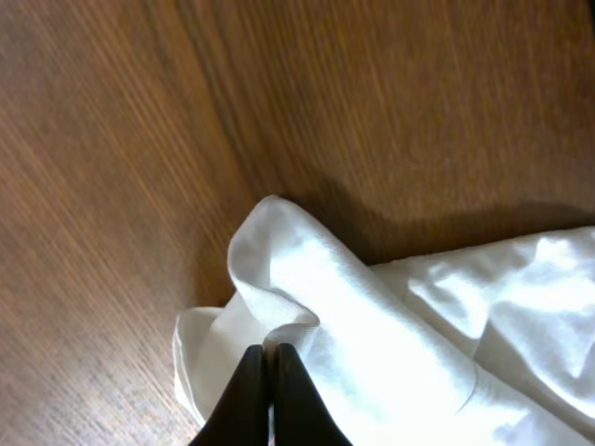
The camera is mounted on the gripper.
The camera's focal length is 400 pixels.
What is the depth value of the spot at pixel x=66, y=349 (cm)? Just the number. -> 15.8
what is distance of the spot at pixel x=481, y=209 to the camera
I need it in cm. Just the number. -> 17.6
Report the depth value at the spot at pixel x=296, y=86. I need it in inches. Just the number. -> 5.6
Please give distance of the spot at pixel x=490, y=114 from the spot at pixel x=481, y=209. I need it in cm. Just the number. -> 4.0
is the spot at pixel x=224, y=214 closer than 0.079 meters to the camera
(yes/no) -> No
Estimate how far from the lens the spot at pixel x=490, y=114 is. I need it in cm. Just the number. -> 16.2
